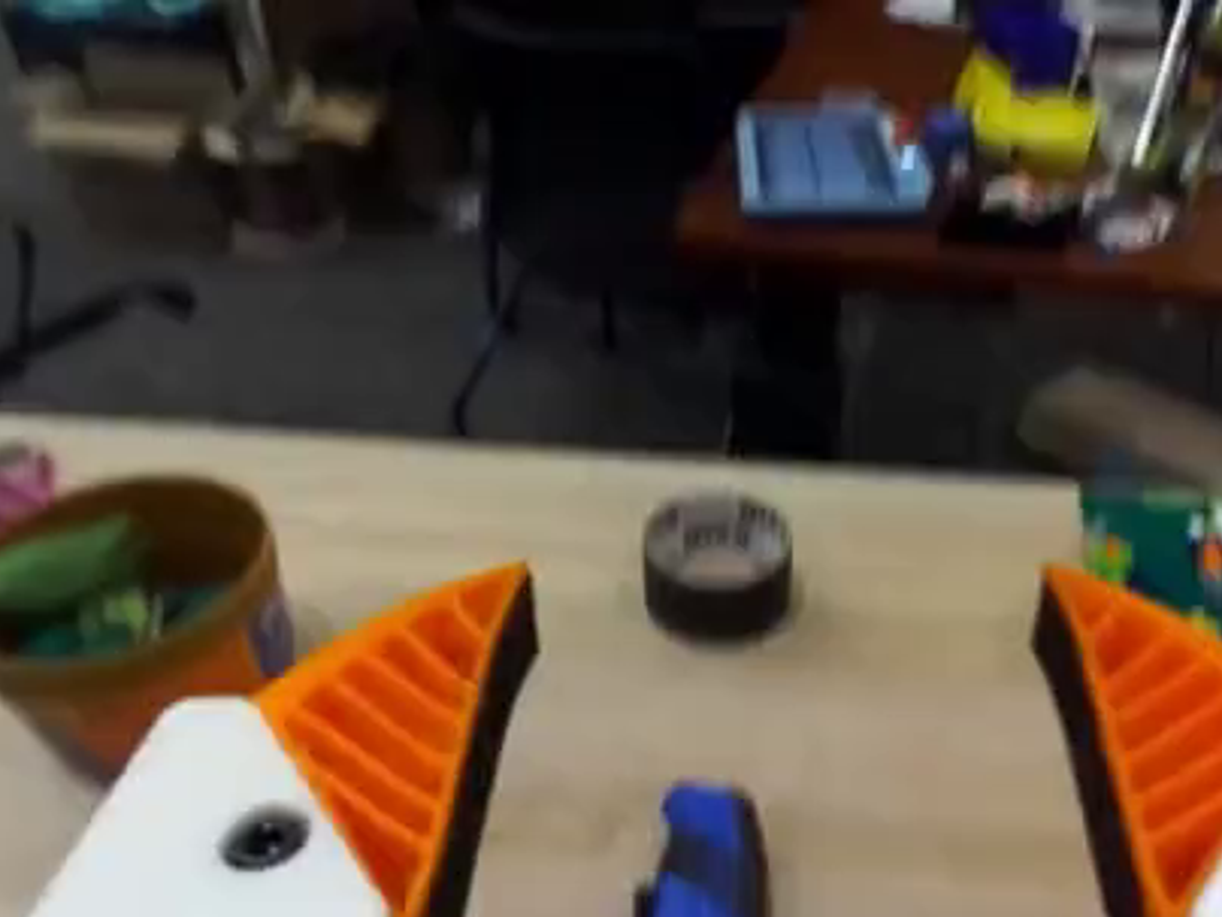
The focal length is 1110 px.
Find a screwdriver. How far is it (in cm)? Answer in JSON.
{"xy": [697, 864], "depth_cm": 47.2}
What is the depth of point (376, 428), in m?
2.385
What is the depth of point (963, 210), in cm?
128.7
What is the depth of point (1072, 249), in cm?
130.6
